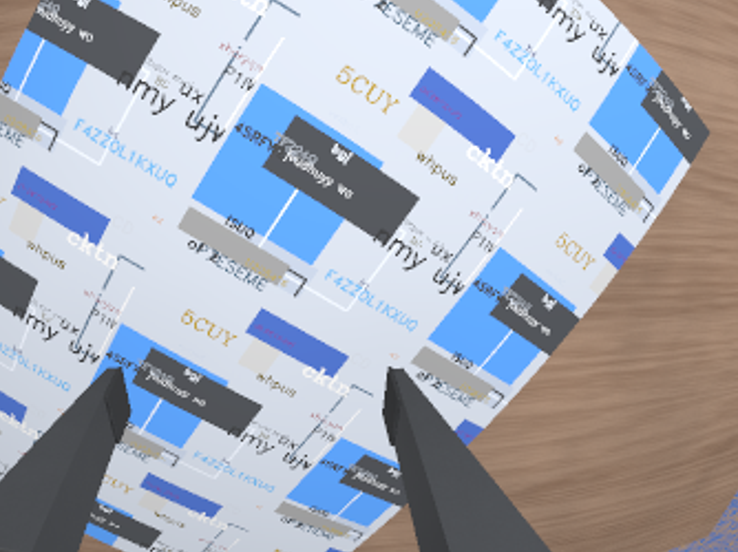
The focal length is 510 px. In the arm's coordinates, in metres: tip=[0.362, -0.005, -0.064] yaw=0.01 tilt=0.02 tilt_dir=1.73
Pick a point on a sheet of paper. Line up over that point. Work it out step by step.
Sheet of paper: pixel (286, 193)
Where the gripper would land: (257, 351)
Error right in the picture ≈ 0.010 m
Error up in the picture ≈ 0.054 m
Picture right, in the arm's axes = (cos(yaw), sin(yaw)) = (cos(0.01), sin(0.01)) = (1.000, 0.010)
Picture up, in the arm's axes = (-sin(yaw), cos(yaw)) = (-0.010, 1.000)
Move = error right × picture right + error up × picture up = 0.010 × (1.000, 0.010) + 0.054 × (-0.010, 1.000) = (0.009, 0.054) m
Target = tip + move = (0.362, -0.005) + (0.009, 0.054) = (0.371, 0.049) m
Length of the move = √(0.009² + 0.054²) = 0.055 m
Already lined up (within 0.02 m)? 0.055 ≥ 0.02, so no
